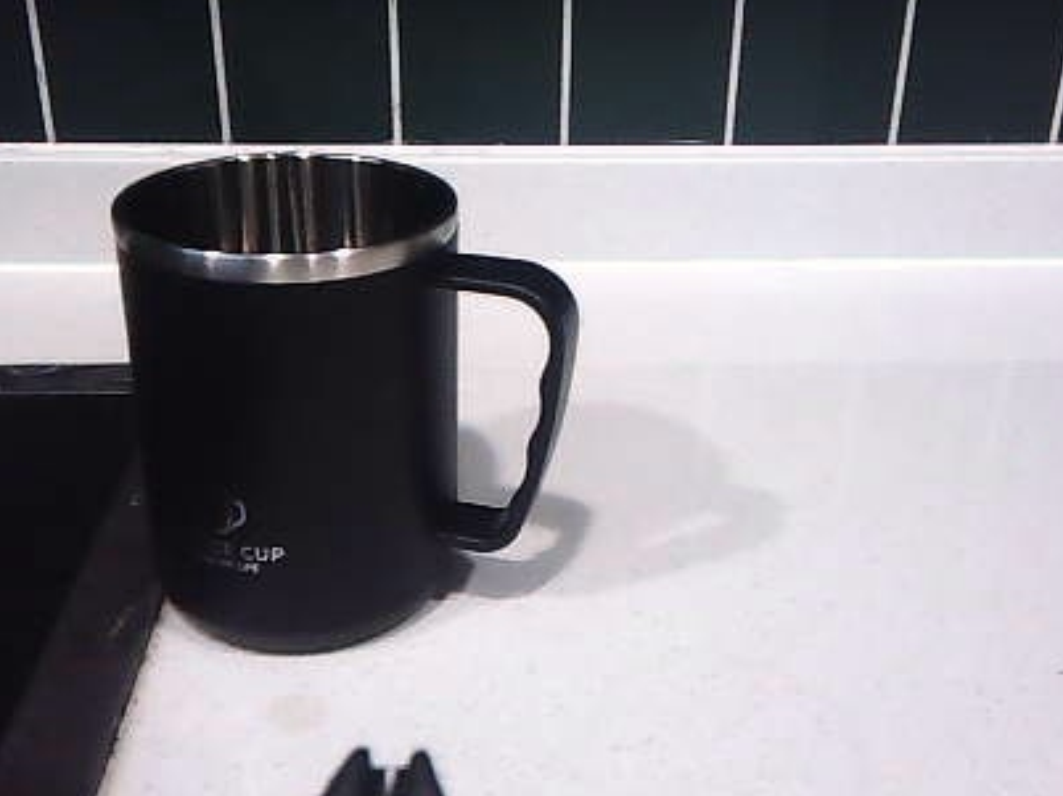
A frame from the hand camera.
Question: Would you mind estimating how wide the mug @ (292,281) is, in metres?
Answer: 0.107m

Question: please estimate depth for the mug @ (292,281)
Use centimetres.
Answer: 26.4cm

